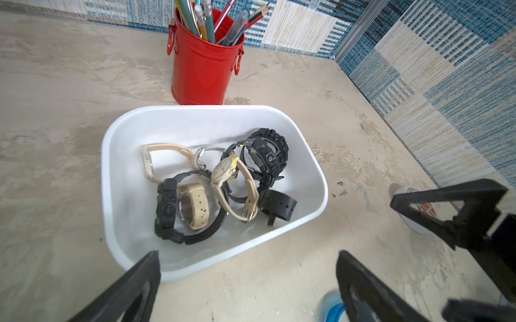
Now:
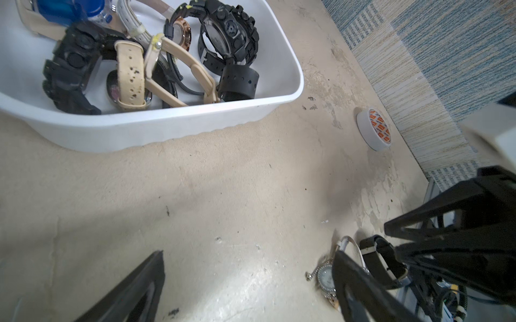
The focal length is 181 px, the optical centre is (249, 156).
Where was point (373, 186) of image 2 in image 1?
[421, 281]
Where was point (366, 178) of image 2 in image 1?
[410, 271]
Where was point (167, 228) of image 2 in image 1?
out of view
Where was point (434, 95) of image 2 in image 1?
[489, 166]
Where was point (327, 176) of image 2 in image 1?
hidden
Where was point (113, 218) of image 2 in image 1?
out of view
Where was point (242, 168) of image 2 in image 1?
[273, 269]
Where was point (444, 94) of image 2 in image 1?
[503, 167]
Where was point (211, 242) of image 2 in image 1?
out of view
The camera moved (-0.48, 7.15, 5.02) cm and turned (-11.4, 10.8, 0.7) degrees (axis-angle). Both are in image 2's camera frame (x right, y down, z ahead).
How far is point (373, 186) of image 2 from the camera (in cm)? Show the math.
Match in image 1: (421, 281)
Lens distortion: small, but non-square pixels can throw off triangulation
Depth by eye ≈ 32.9 cm
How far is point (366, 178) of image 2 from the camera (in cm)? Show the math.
Match in image 1: (410, 271)
Lens distortion: small, but non-square pixels can throw off triangulation
Depth by eye ≈ 32.4 cm
